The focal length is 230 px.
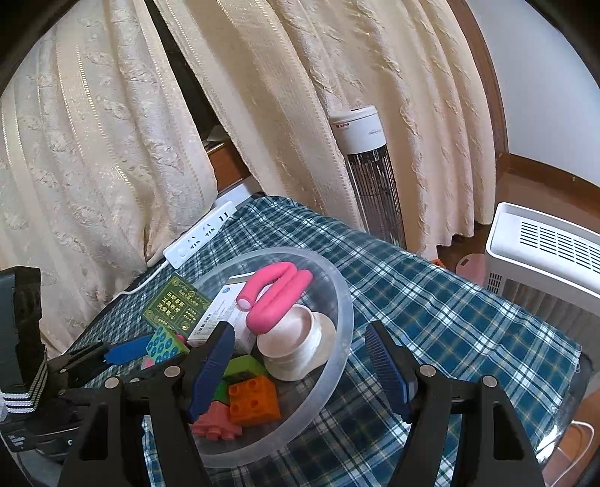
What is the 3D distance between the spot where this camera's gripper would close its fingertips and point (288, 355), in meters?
0.033

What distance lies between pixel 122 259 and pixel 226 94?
1.443ft

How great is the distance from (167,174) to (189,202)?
0.074 m

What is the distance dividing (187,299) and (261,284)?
0.092 m

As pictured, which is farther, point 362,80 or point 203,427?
point 362,80

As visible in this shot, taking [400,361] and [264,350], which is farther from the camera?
[264,350]

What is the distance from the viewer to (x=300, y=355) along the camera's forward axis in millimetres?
151

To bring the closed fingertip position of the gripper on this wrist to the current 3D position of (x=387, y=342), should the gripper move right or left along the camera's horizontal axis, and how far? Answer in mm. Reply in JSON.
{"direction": "right", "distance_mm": 35}

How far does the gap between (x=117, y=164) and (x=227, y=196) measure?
291mm

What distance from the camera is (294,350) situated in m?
0.150

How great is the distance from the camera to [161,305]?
0.211m

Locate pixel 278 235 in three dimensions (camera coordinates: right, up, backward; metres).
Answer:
(-0.035, 0.044, -0.344)

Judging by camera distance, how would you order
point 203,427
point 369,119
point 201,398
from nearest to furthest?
point 201,398, point 203,427, point 369,119

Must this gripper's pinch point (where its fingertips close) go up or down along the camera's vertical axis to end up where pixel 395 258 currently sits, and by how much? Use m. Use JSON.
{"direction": "up", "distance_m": 0.043}

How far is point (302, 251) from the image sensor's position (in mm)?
231

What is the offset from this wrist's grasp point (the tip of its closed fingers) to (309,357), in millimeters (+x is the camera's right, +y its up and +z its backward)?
(4, -29, -25)

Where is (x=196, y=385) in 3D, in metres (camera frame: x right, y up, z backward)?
(-0.037, -0.042, -0.067)

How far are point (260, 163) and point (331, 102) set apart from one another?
23.5 cm

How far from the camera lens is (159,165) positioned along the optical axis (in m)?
0.326

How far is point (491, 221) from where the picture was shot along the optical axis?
94.6 centimetres

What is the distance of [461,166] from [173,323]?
109.9 centimetres

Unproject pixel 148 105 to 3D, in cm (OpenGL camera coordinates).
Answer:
(-26.9, 28.2, -26.8)

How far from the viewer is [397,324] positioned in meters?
0.160

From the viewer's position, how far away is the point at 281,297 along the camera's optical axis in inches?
7.19

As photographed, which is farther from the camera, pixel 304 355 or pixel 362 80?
pixel 362 80

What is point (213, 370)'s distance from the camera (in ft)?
0.269

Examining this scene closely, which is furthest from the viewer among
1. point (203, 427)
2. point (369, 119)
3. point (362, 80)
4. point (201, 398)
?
point (362, 80)
